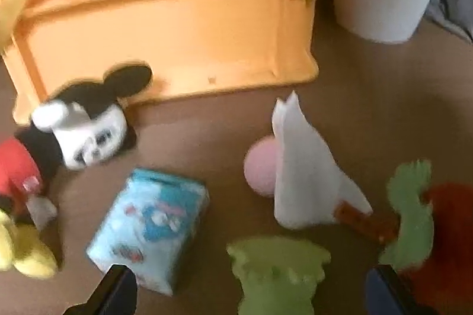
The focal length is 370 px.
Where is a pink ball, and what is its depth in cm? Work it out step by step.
Pixel: (261, 169)
Endpoints: (257, 194), (262, 139)
Span in the image = √((262 − 257)² + (194 − 139)²) = 55 px
True span ≈ 3.6 cm
Depth = focal length × true span ÷ span in the image = 370 × 3.6 ÷ 55 = 24.2 cm
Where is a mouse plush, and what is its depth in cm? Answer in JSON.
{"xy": [36, 174], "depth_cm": 18.9}
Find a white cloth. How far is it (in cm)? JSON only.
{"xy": [309, 174], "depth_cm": 21.8}
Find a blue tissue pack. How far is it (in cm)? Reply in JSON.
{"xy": [152, 228], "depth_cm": 19.7}
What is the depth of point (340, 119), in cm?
29.6
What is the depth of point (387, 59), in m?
0.36
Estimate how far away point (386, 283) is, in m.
0.09
